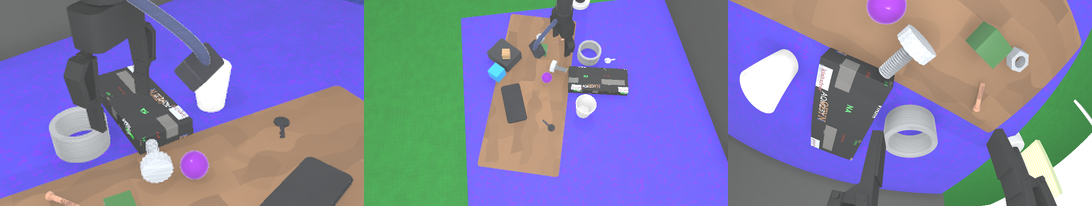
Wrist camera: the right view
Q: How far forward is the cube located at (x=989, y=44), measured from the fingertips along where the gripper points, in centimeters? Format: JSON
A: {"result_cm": 8.9}
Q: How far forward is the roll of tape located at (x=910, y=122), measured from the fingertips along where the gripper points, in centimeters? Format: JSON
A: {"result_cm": 9.0}
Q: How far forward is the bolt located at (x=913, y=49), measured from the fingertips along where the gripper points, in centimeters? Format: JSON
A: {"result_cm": 8.0}
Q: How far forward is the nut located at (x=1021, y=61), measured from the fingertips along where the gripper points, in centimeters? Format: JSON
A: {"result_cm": 11.9}
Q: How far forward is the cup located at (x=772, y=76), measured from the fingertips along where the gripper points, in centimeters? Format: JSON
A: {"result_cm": 6.2}
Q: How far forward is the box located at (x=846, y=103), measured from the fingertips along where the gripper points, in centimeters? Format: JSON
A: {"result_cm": 9.6}
